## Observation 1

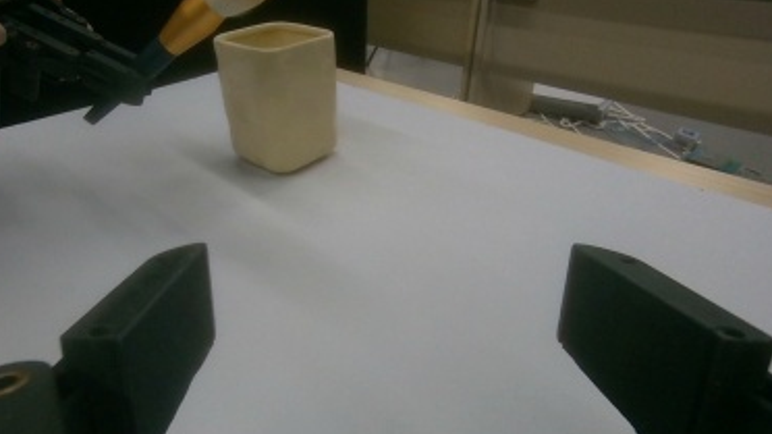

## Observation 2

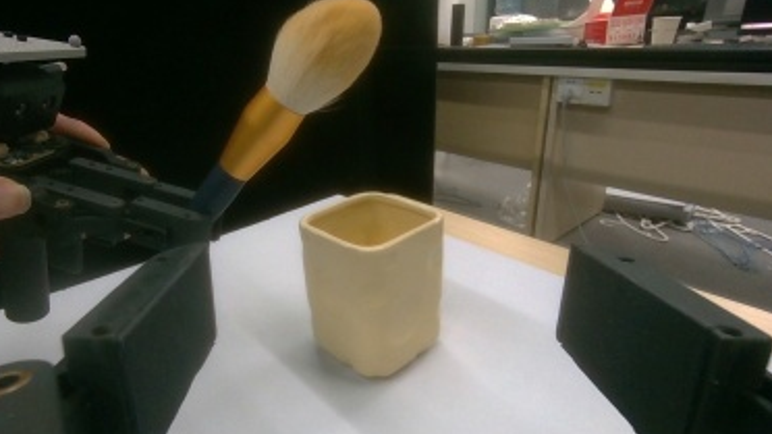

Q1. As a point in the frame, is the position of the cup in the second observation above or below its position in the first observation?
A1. below

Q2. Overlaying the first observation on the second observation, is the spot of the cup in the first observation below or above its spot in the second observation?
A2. above

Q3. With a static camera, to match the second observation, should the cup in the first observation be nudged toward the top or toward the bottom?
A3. toward the bottom

